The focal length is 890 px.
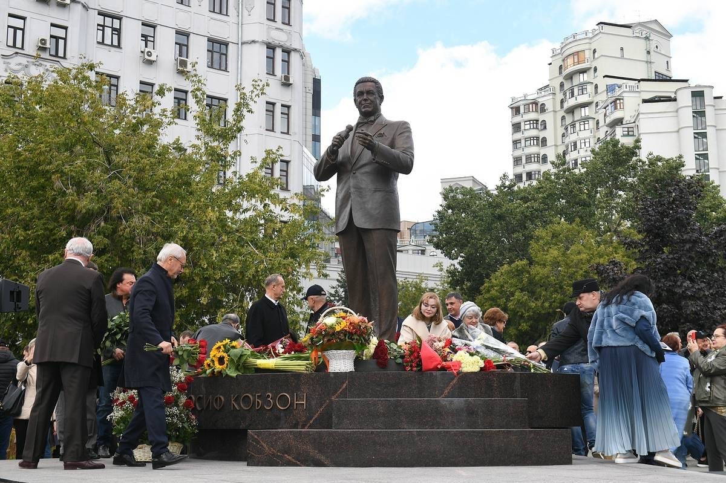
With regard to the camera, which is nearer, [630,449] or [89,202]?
[630,449]

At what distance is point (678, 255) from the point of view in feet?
86.4

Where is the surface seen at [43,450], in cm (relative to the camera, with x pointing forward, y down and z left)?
(808, 189, 288)

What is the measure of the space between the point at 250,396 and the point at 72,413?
1.63 m

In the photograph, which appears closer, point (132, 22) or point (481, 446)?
point (481, 446)

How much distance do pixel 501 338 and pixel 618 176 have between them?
40.6 metres

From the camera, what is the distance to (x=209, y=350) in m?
10.4

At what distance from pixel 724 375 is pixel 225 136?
20909 millimetres

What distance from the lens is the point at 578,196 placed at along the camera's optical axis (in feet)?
162

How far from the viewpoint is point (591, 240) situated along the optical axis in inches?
1767

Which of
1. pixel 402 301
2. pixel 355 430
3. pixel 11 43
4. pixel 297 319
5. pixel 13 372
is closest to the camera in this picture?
pixel 355 430

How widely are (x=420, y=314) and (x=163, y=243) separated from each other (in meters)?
15.1

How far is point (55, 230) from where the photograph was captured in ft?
77.5

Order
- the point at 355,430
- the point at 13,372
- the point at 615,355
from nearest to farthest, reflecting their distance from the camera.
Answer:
the point at 355,430 < the point at 615,355 < the point at 13,372

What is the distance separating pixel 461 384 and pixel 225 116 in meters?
40.6

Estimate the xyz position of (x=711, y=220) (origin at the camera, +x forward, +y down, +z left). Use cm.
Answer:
(4703, -111, -1832)

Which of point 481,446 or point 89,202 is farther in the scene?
point 89,202

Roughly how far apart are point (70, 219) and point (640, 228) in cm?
1647

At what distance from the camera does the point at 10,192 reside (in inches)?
935

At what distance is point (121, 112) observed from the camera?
2653 cm

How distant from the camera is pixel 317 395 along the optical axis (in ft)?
26.5

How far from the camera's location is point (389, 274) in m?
9.40

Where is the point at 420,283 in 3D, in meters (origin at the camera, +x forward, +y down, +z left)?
(59.91, 2.80, -3.83)
